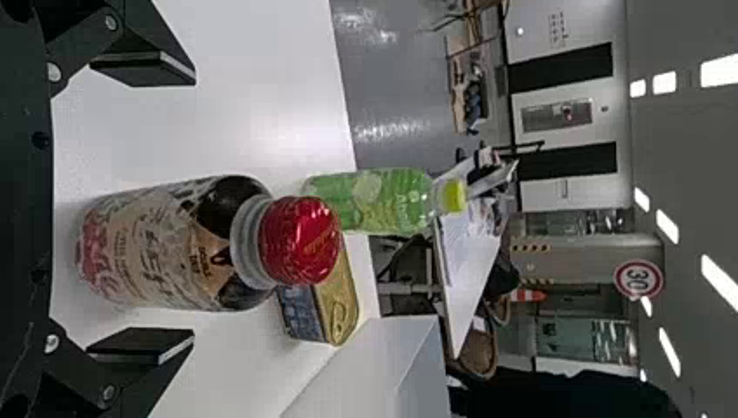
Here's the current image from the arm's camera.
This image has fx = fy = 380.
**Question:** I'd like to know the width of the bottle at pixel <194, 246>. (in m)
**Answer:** That'd be about 0.057 m.

